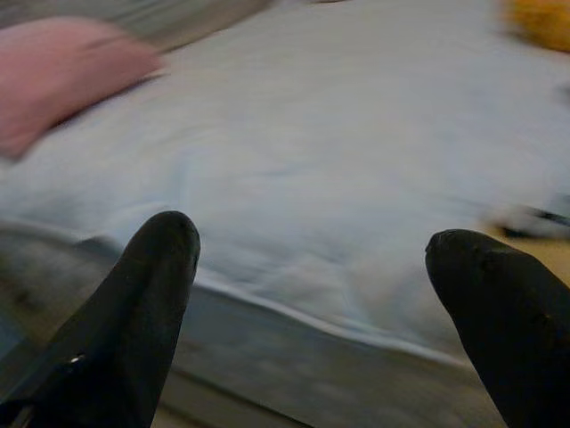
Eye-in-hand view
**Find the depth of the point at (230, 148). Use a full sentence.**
The distance from the camera to the point at (230, 148) is 42.4 cm.

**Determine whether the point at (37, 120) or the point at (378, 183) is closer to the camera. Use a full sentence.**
When the point at (37, 120) and the point at (378, 183) are compared by distance to the camera, the closer is the point at (378, 183).

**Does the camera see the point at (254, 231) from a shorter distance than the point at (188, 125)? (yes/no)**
yes

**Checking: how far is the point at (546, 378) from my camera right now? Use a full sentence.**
Relative to the camera, the point at (546, 378) sits at a depth of 6.2 cm.

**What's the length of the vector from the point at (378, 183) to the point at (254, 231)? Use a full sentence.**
The distance of the point at (378, 183) from the point at (254, 231) is about 12.0 cm.

